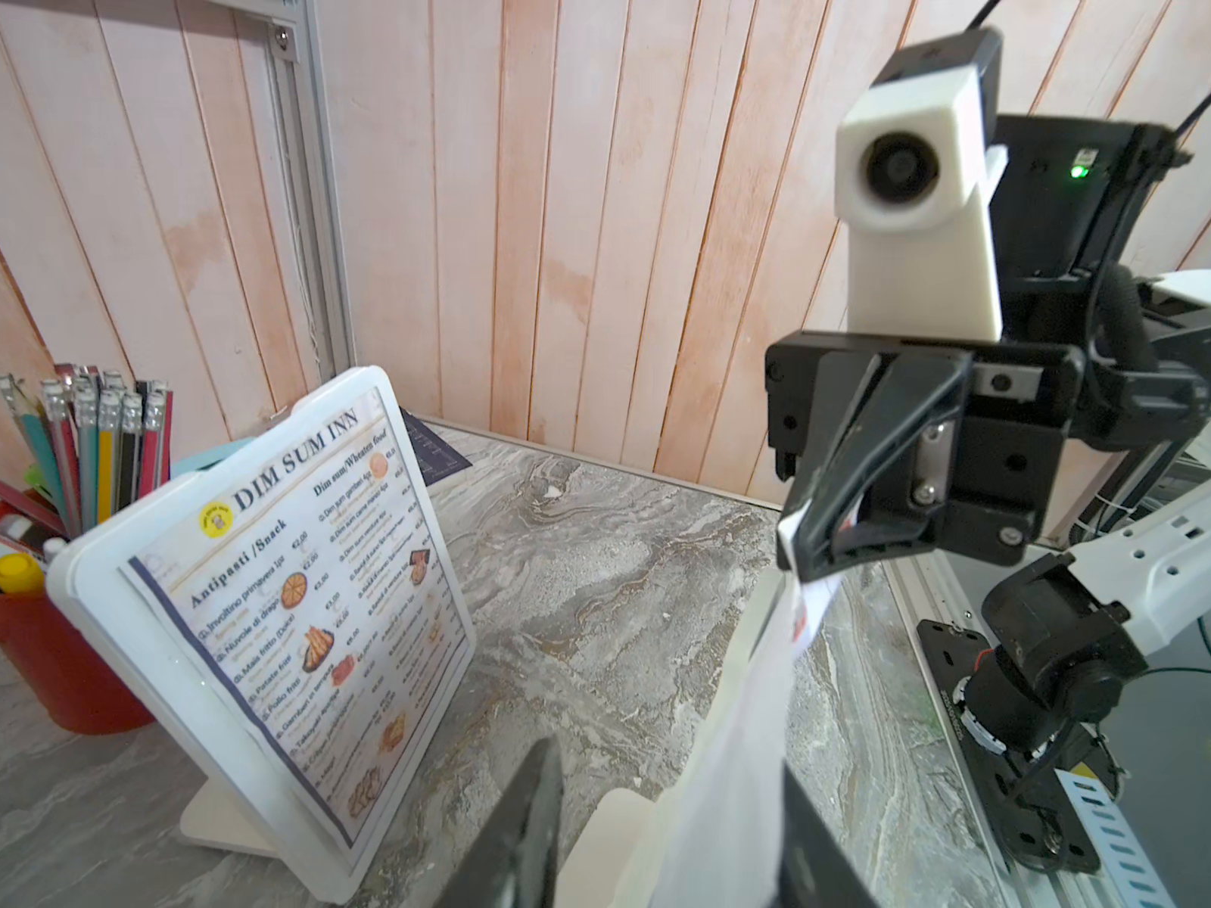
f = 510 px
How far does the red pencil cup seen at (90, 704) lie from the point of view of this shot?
29.0 centimeters.

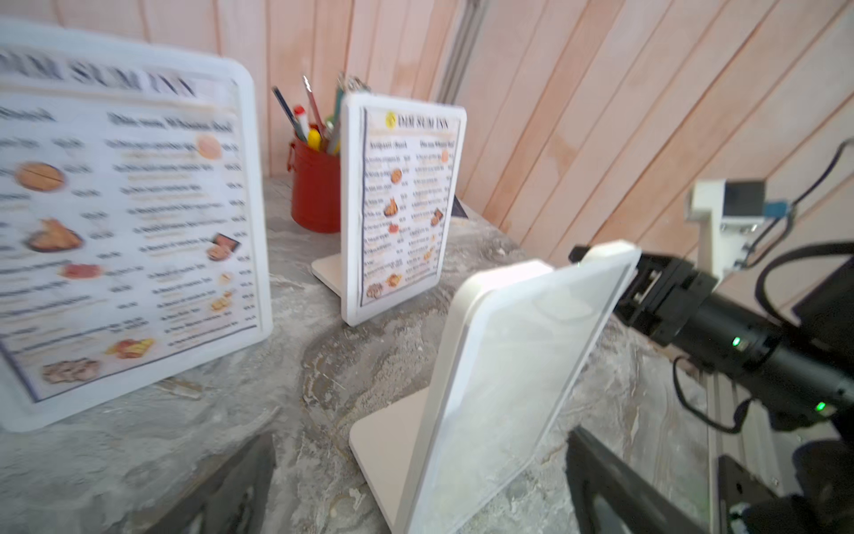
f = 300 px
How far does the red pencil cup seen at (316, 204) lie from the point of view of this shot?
41.6 centimeters.

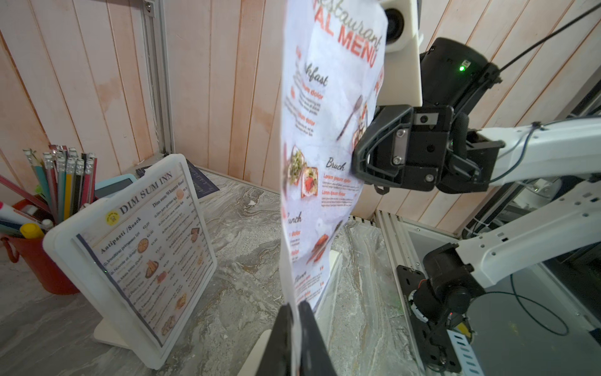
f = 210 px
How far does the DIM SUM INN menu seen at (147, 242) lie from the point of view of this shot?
24.2 centimeters.

